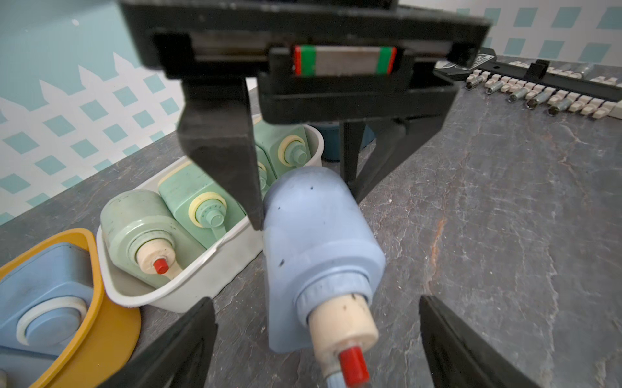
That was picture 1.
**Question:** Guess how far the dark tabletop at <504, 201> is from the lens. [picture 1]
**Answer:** The range from the camera to the dark tabletop at <504, 201> is 227 mm.

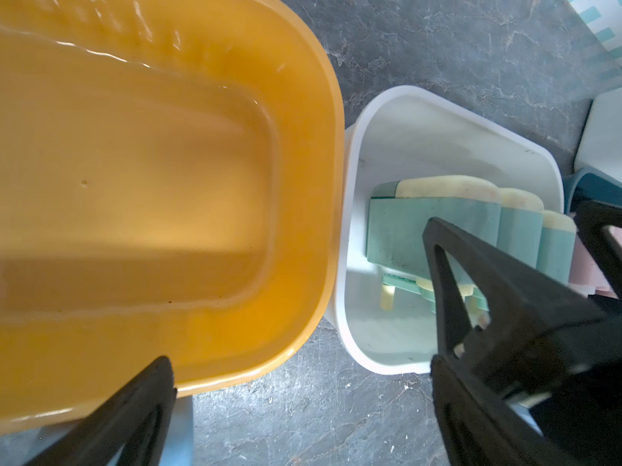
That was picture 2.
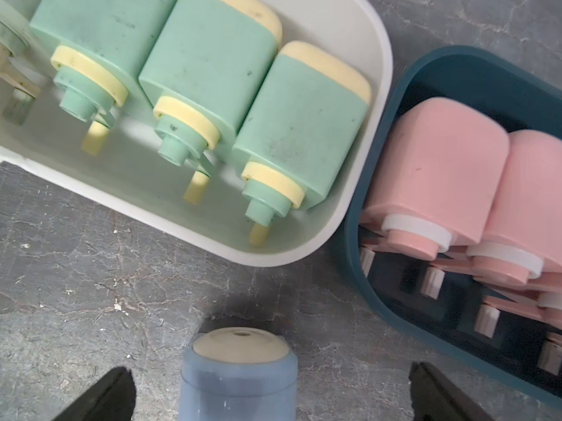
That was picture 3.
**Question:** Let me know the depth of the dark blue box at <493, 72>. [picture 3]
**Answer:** The dark blue box at <493, 72> lies at roughly 191 mm from the camera.

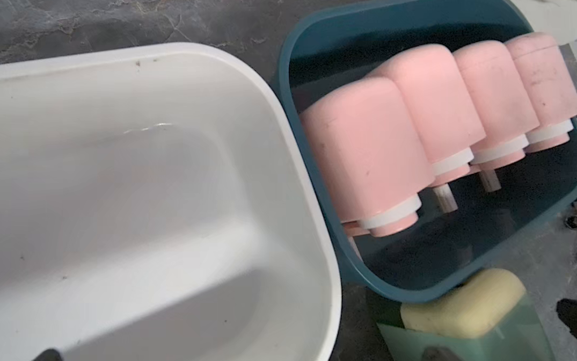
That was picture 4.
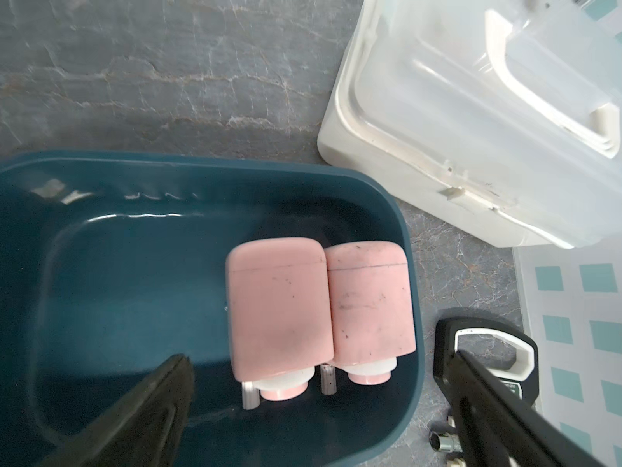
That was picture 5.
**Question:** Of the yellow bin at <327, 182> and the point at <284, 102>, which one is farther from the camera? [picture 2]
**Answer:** Between the point at <284, 102> and the yellow bin at <327, 182>, the greater distance from the camera belongs to the point at <284, 102>.

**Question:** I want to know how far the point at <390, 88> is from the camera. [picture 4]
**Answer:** The point at <390, 88> appears at a camera distance of 205 mm.

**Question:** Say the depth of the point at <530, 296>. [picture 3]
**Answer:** Looking through the camera, the point at <530, 296> is about 197 mm away.

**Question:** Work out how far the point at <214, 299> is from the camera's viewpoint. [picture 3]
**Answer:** From where the picture was taken, the point at <214, 299> is about 204 mm away.

